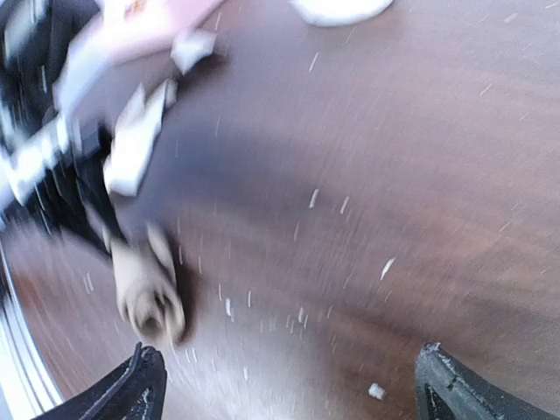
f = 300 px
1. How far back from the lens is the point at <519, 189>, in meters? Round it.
I'd estimate 0.14 meters.
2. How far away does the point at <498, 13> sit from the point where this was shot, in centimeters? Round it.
It's about 21 centimeters away.
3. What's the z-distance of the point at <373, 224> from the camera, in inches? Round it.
Approximately 7 inches.
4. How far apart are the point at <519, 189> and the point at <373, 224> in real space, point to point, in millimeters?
98 millimeters
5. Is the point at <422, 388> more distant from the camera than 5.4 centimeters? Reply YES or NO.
YES
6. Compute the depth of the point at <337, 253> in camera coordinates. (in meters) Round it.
Looks like 0.17 meters.
